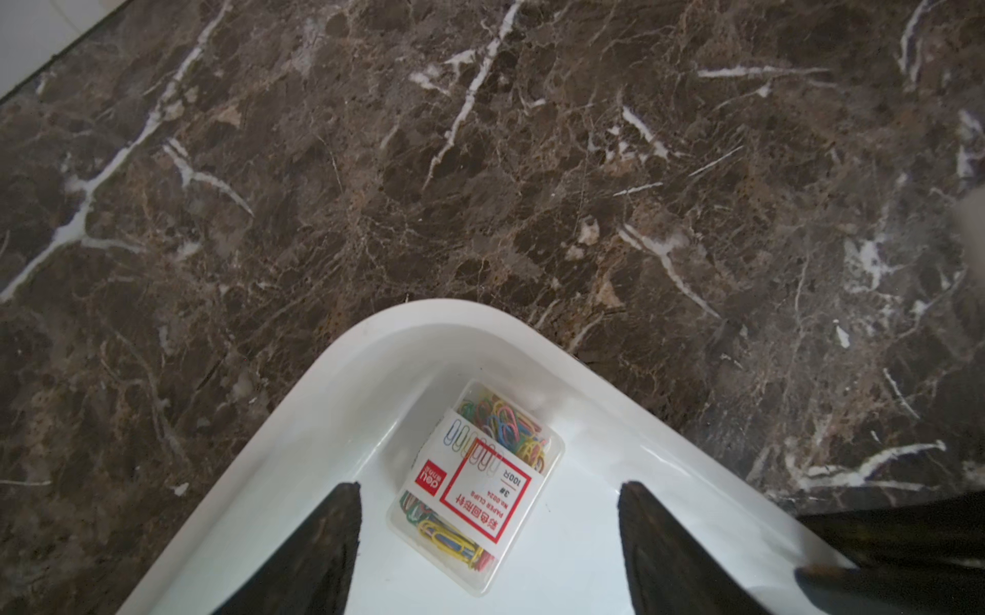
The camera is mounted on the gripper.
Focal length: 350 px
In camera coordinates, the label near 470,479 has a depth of 147 millimetres.
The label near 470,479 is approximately 50 millimetres in width.
